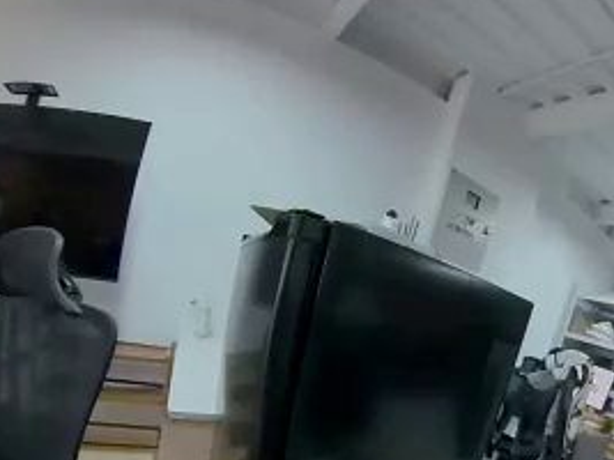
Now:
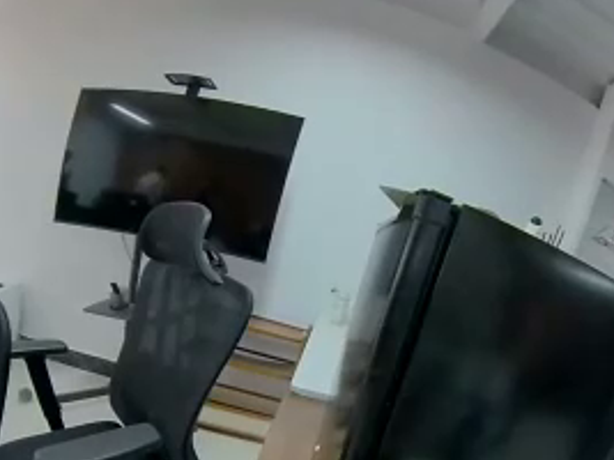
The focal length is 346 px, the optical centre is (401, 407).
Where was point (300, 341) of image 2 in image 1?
[165, 361]
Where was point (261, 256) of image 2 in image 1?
[112, 275]
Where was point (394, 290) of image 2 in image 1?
[277, 308]
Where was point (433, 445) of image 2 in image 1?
[328, 445]
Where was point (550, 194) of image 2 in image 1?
[403, 186]
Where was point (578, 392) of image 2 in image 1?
[451, 374]
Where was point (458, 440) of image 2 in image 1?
[350, 435]
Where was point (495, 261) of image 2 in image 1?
[366, 269]
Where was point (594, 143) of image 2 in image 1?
[443, 135]
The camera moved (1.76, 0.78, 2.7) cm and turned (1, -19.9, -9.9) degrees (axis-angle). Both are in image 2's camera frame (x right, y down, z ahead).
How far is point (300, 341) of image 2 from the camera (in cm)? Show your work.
Same point in image 1: (165, 361)
Lens distortion: too large to triangulate
Depth ≈ 187.8 cm
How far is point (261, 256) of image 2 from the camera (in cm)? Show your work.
Same point in image 1: (112, 275)
Lens distortion: too large to triangulate
Depth ≈ 146.5 cm
